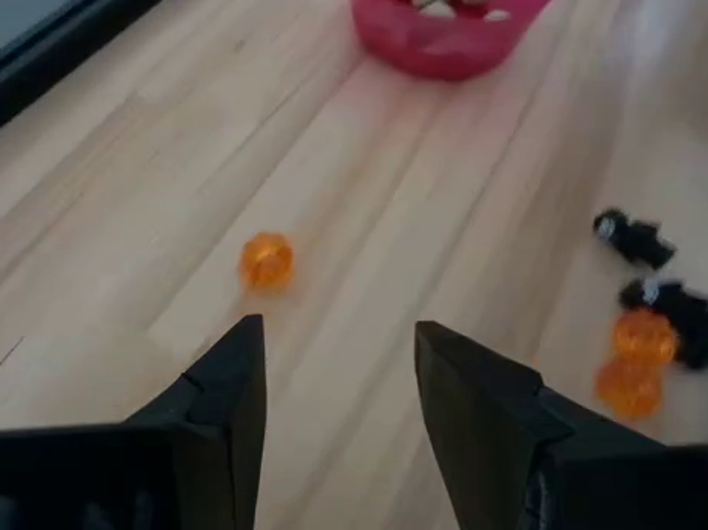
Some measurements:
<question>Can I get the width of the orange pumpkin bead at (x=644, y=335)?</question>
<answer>approximately 1.0 in</answer>
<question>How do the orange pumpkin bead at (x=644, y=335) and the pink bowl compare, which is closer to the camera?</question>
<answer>the orange pumpkin bead</answer>
